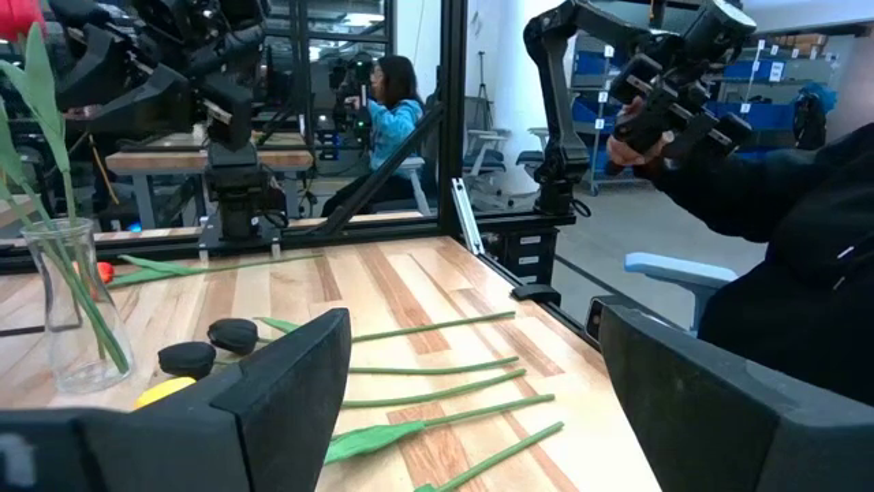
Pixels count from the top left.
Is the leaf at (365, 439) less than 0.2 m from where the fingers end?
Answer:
Nope.
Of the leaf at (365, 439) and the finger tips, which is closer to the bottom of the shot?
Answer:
The leaf at (365, 439).
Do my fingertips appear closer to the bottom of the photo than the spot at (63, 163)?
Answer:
Yep.
